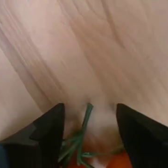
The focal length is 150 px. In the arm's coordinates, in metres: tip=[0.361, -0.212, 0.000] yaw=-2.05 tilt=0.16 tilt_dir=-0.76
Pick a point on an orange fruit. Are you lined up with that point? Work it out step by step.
Orange fruit: at (114, 161)
Where the gripper would land: (92, 111)
Gap right in the picture ≈ 0.018 m
Gap up in the picture ≈ -0.041 m
Picture right, in the arm's axes = (cos(yaw), sin(yaw)) = (cos(-2.05), sin(-2.05)) = (-0.461, -0.887)
Picture up, in the arm's axes = (-sin(yaw), cos(yaw)) = (0.887, -0.461)
Move = gap right * picture right + gap up * picture up = 0.018 * (-0.461, -0.887) + (-0.041) * (0.887, -0.461) = (-0.045, 0.003) m
Target = tip + move = (0.361, -0.212) + (-0.045, 0.003) = (0.316, -0.209) m
Length of the move = sqrt((-0.045)^2 + 0.003^2) = 0.045 m
Lined up (within 0.02 m)? 0.045 >= 0.02, so no
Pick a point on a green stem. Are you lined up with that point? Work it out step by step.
Green stem: at (83, 126)
Where the gripper would land: (92, 111)
Gap right in the picture ≈ -0.005 m
Gap up in the picture ≈ -0.012 m
Picture right, in the arm's axes = (cos(yaw), sin(yaw)) = (cos(-2.05), sin(-2.05)) = (-0.461, -0.887)
Picture up, in the arm's axes = (-sin(yaw), cos(yaw)) = (0.887, -0.461)
Move = gap right * picture right + gap up * picture up = -0.005 * (-0.461, -0.887) + (-0.012) * (0.887, -0.461) = (-0.008, 0.010) m
Target = tip + move = (0.361, -0.212) + (-0.008, 0.010) = (0.353, -0.202) m
Length of the move = sqrt((-0.008)^2 + 0.010^2) = 0.013 m
Lined up (within 0.02 m)? 0.013 < 0.02, so yes
